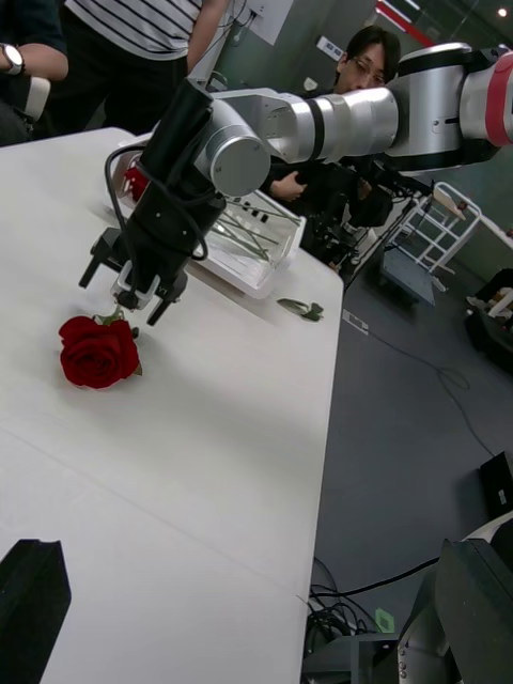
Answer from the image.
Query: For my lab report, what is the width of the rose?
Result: 3.2 inches
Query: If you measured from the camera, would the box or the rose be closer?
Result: the rose
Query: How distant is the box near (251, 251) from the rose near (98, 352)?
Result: 21.6 inches
